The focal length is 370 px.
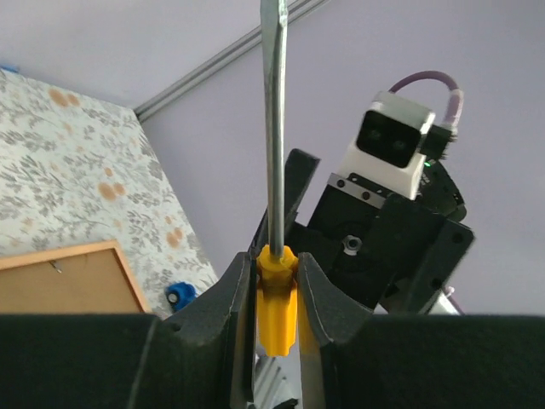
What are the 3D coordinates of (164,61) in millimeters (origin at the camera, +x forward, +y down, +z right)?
(844, -326, -246)

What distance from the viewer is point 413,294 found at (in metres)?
0.22

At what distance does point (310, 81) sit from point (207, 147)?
314 mm

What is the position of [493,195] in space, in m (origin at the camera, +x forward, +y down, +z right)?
(0.805, -0.020, 0.498)

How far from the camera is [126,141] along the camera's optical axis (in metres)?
0.84

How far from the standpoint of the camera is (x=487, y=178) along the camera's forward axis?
2.641ft

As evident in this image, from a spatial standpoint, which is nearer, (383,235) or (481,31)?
(383,235)

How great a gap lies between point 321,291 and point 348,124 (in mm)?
830

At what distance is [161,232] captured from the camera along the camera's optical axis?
79.4cm

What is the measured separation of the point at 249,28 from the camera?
882 mm

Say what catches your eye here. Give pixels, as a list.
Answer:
- screwdriver (275, 153)

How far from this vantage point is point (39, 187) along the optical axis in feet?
1.84

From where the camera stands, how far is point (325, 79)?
34.75 inches

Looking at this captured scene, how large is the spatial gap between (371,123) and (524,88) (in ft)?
2.41

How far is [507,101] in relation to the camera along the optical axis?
2.557 feet

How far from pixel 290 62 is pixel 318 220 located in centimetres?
71.7

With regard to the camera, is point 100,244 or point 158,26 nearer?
point 100,244

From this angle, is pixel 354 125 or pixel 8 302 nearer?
pixel 8 302
